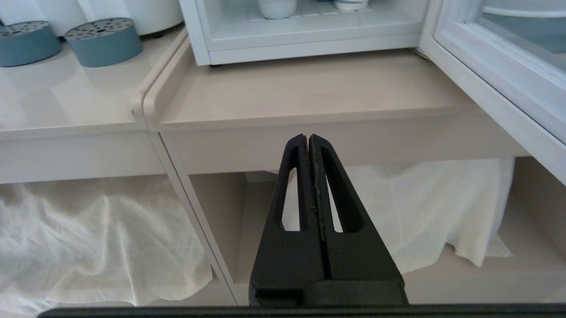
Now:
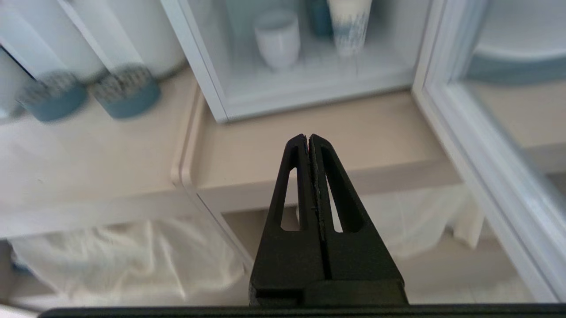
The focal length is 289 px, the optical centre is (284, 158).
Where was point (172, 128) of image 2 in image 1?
[146, 75]
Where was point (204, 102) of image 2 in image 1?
[189, 48]
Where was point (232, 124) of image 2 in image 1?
[215, 71]
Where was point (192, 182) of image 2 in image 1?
[156, 114]
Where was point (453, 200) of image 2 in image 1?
[457, 204]
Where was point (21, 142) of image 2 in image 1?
out of view
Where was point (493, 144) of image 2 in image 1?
[526, 59]
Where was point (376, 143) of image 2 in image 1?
[379, 92]
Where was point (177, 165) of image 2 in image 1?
[141, 93]
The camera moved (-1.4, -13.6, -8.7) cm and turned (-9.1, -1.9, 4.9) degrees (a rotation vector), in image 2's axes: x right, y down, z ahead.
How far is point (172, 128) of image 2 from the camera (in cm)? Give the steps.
Match in image 1: (146, 75)
Lens distortion: small
Without the rotation = (146, 75) rotated by (9.1, 1.9, -4.9) degrees = (141, 37)
Parallax in y = 37 − 128 = -91 px
Pixels from centre = 37 − 158 = -121 px
Depth = (focal length × move down − pixels from centre × move ahead) ÷ parallax = (289 × (-13.6) − (-121) × (-8.7)) ÷ (-91) = (-3930.4 − 1052.7) ÷ (-91) = -4983.1 ÷ (-91) = 54.8 cm
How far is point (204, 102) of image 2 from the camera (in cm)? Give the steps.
Match in image 1: (189, 48)
Lens distortion: small
Without the rotation = (189, 48) rotated by (9.1, 1.9, -4.9) degrees = (181, 2)
Parallax in y = 2 − 102 = -100 px
Pixels from centre = 2 − 158 = -156 px
Depth = (focal length × move down − pixels from centre × move ahead) ÷ parallax = (289 × (-13.6) − (-156) × (-8.7)) ÷ (-100) = (-3930.4 − 1357.2) ÷ (-100) = -5287.6 ÷ (-100) = 52.9 cm
